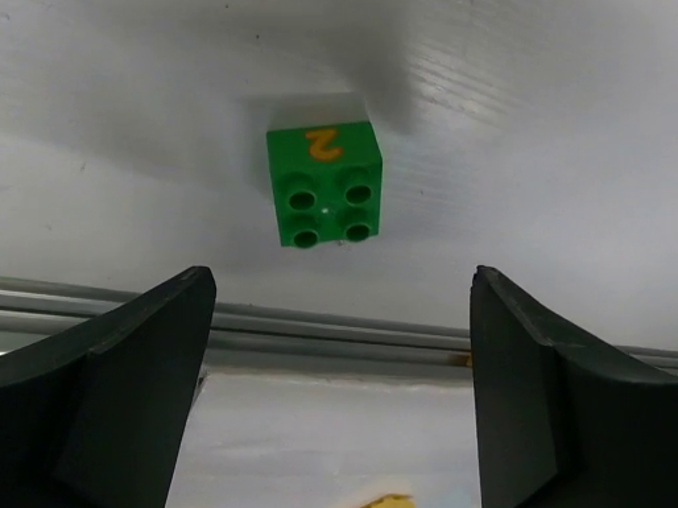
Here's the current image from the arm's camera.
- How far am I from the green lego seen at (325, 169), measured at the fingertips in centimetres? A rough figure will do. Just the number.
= 3
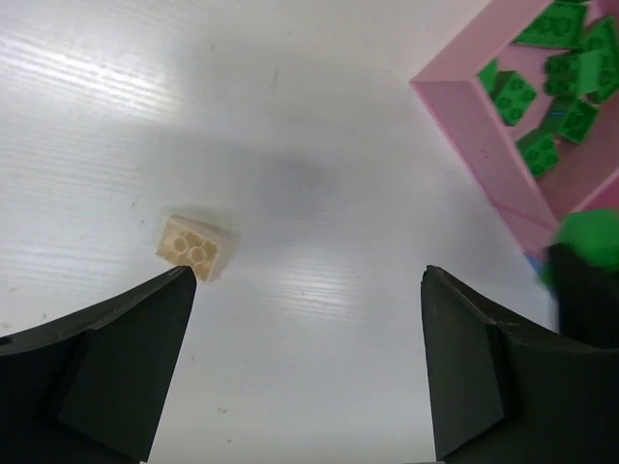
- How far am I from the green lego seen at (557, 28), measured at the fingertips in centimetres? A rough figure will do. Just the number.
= 31
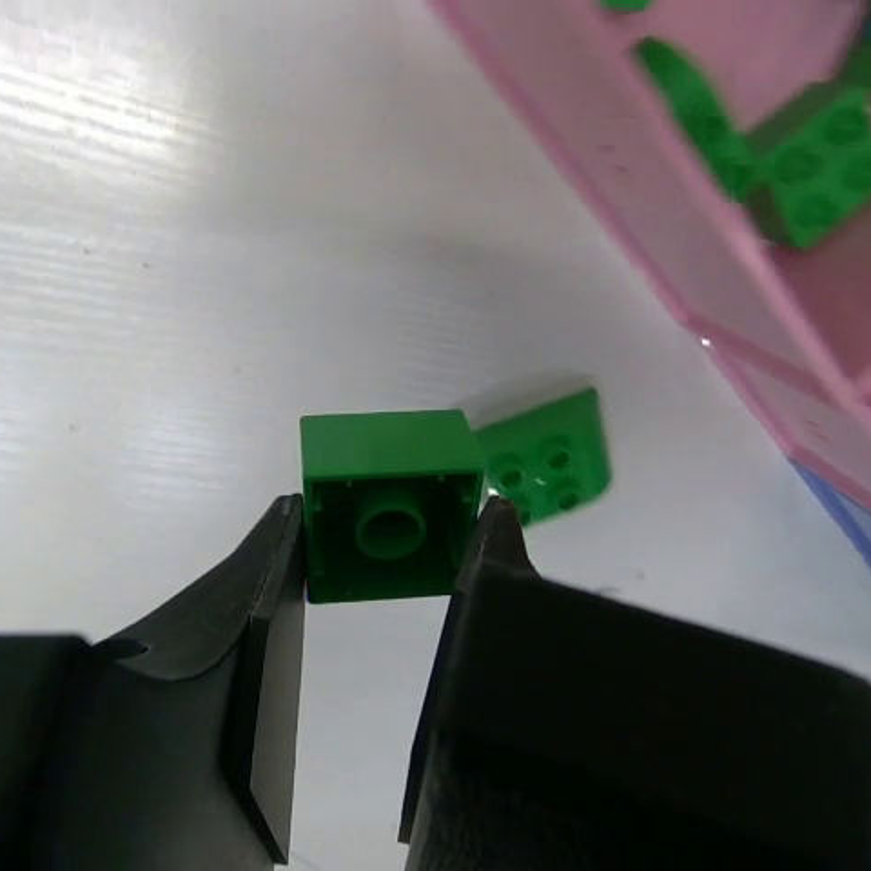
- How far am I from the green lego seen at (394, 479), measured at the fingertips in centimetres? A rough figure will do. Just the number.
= 2
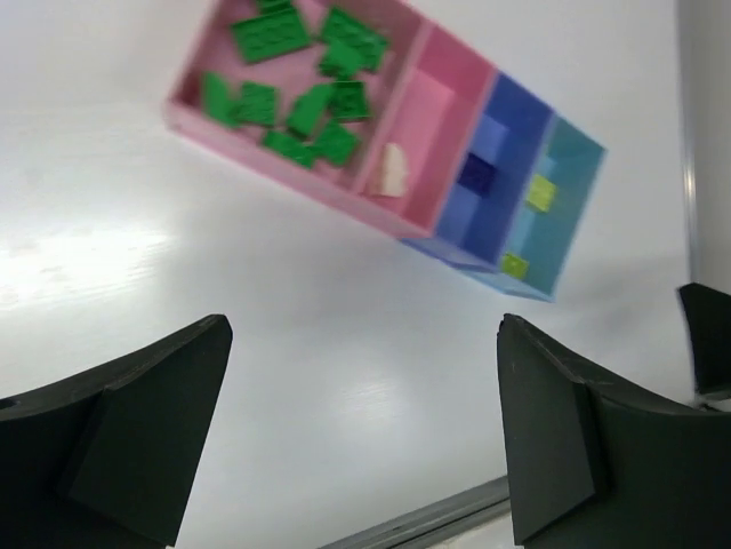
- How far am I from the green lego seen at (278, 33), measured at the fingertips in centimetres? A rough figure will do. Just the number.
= 33
